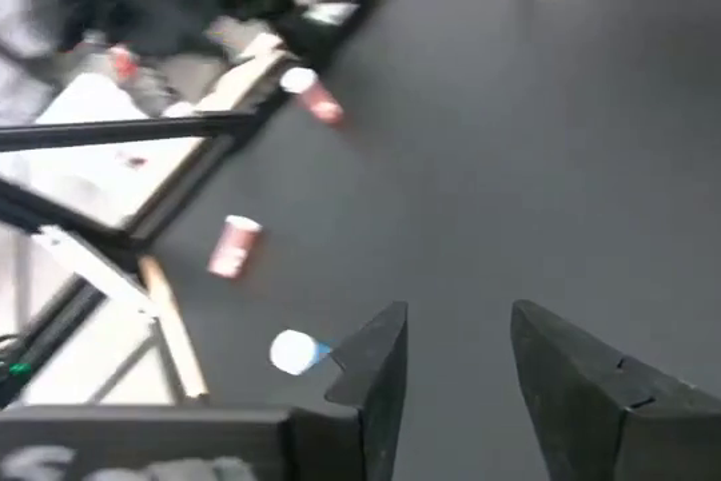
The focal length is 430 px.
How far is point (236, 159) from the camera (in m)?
0.564
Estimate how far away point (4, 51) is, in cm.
184.0
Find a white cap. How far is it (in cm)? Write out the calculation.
Location: (295, 354)
Opposite edges: (285, 370), (304, 333)
Size in the image = sqrt((304 - 285)^2 + (370 - 333)^2) = 42 px
Physical size: about 2.7 cm
Distance from the camera = focal length * physical size / size in the image = 430 * 2.7 / 42 = 27.6 cm
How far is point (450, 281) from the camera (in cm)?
33.6
